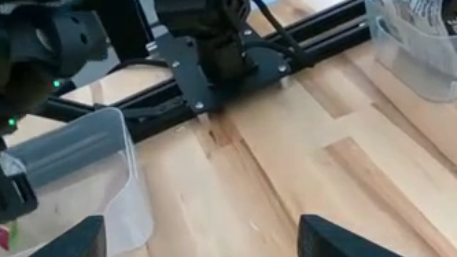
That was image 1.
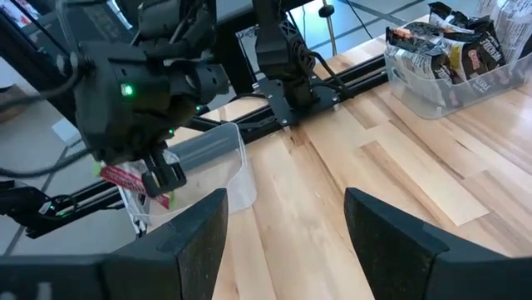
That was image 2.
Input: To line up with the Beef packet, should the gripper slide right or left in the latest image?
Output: right
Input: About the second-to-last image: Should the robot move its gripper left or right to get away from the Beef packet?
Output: left
